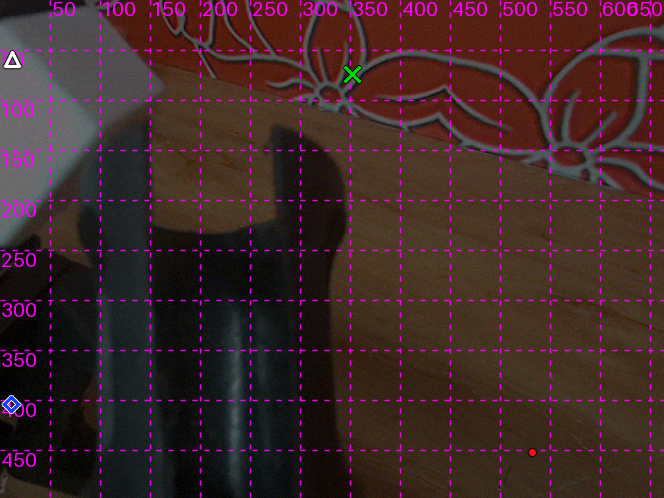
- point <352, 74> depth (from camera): 585 millimeters
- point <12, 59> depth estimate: 72 millimeters
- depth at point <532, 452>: 312 millimeters
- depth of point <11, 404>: 134 millimeters
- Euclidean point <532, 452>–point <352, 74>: 392 millimeters
